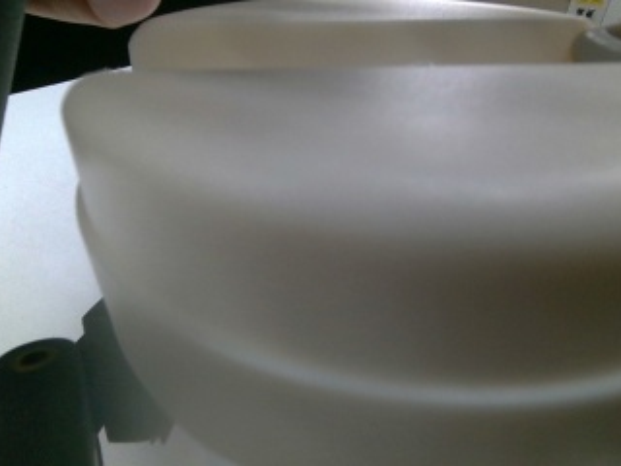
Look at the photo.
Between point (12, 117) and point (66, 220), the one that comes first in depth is point (66, 220).
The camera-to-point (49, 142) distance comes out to 29.3 cm.
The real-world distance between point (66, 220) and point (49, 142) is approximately 10.7 cm.
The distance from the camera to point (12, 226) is 21.6 cm.
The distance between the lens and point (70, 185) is 24.8 cm.
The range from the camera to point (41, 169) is 26.2 cm.
